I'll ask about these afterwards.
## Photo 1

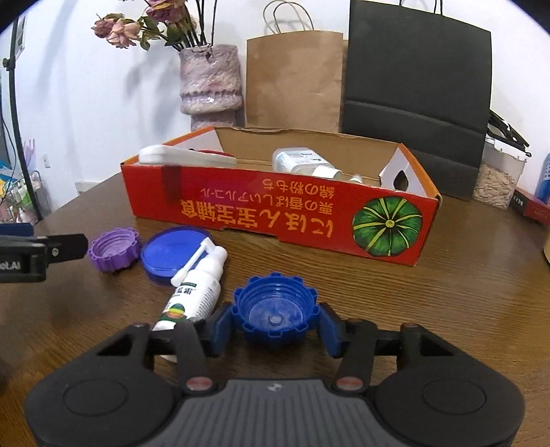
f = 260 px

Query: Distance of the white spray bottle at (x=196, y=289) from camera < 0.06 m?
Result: No
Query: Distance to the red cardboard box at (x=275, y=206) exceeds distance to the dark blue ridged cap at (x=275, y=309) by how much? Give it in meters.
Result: Something like 0.073 m.
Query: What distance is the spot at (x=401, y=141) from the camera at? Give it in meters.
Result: Its depth is about 0.352 m.
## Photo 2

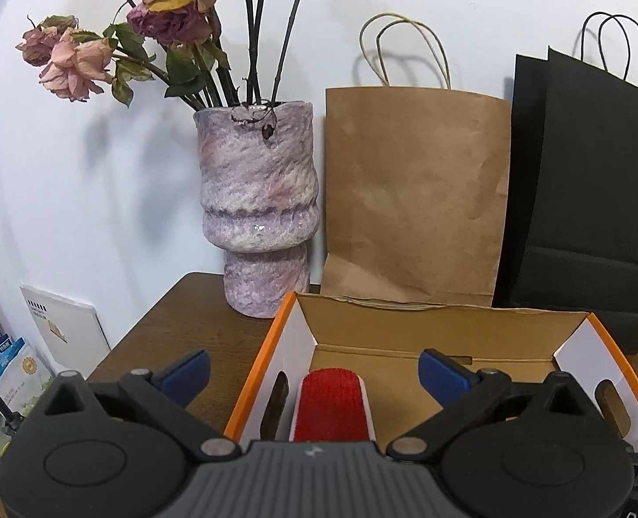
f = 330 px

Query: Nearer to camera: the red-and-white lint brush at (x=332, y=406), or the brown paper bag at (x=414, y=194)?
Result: The red-and-white lint brush, it seems.
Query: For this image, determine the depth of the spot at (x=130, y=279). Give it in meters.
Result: Approximately 0.560 m.
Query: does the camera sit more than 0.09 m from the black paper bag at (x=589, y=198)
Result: Yes
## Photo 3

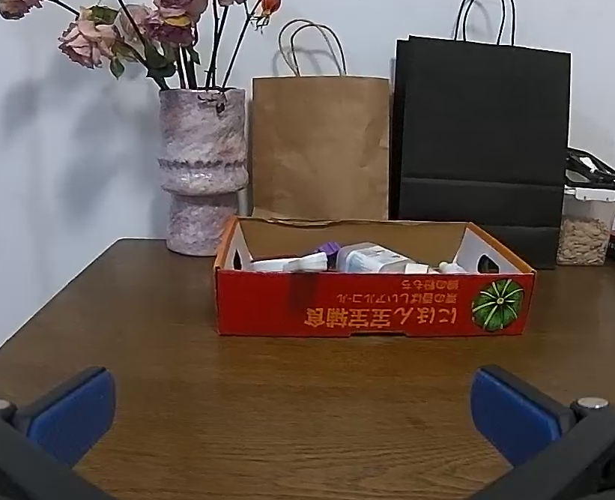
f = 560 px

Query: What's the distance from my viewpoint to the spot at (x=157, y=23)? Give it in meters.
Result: I'd estimate 0.615 m.
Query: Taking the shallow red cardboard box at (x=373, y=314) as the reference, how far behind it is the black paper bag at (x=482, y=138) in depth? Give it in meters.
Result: by 0.204 m
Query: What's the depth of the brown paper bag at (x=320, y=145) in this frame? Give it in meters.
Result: It's 0.795 m away.
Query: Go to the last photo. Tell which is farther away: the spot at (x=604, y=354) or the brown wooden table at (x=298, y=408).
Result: The spot at (x=604, y=354), it's more distant.
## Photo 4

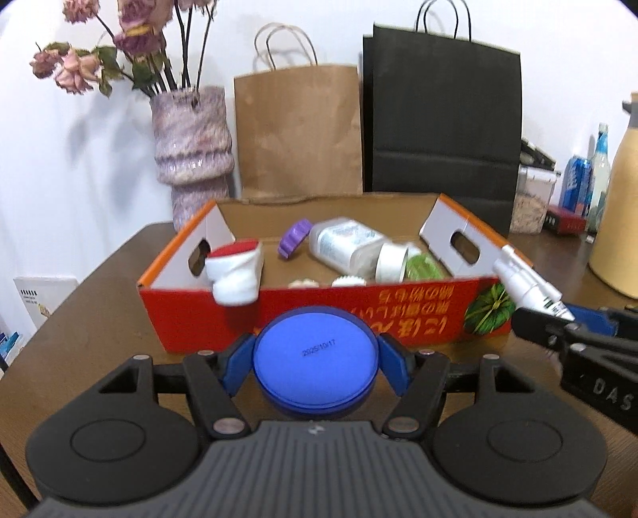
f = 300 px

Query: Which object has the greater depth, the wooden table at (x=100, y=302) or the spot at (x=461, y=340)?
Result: The wooden table at (x=100, y=302) is further away.
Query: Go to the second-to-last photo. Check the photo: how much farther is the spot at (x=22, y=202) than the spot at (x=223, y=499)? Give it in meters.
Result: It's 0.570 m farther away.
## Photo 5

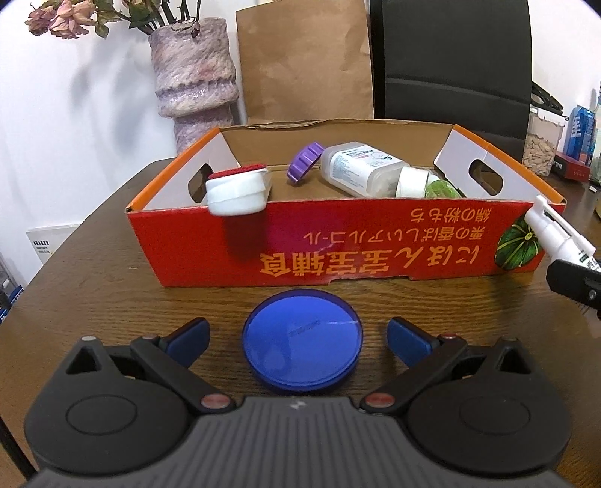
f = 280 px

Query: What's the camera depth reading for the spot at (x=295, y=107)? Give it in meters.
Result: It's roughly 0.381 m from the lens.
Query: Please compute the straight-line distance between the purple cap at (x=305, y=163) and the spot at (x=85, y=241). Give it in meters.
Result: I get 0.283 m.
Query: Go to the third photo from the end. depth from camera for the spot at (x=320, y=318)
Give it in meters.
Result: Around 0.542 m.
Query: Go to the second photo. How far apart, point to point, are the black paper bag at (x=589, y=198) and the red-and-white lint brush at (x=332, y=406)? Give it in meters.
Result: The distance is about 0.306 m.
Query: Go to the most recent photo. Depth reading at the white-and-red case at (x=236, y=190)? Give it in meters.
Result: Depth: 0.108 m.
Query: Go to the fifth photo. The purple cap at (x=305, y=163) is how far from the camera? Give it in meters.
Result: Around 0.291 m.
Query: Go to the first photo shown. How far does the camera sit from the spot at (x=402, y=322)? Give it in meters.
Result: That's 0.161 m.
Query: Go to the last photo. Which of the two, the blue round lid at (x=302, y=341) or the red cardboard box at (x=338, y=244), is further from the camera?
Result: The red cardboard box, it's more distant.
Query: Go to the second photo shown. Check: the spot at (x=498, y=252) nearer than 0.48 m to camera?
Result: Yes
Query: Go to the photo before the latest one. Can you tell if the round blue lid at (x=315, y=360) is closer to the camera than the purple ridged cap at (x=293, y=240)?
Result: Yes
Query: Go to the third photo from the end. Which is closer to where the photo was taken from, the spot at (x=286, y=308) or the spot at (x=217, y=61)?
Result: Closer: the spot at (x=286, y=308)
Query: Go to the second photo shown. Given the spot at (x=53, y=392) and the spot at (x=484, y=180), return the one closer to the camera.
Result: The spot at (x=53, y=392) is nearer.
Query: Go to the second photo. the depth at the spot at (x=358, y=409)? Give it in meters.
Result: Roughly 0.208 m.
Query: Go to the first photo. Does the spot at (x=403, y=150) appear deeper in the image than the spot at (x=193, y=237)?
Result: Yes
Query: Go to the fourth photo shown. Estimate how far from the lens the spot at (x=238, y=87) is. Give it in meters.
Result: Maybe 0.415 m.
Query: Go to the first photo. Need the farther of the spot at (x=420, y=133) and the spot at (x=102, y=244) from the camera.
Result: The spot at (x=420, y=133) is further.
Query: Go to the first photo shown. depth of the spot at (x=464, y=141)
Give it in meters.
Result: Maybe 0.303 m.
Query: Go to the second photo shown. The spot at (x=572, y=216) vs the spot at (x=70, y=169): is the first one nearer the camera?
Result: Yes
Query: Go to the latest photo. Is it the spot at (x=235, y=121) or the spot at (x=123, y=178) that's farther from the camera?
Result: the spot at (x=123, y=178)
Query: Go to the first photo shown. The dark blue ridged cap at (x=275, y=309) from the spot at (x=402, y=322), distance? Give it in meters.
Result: They're about 0.094 m apart.
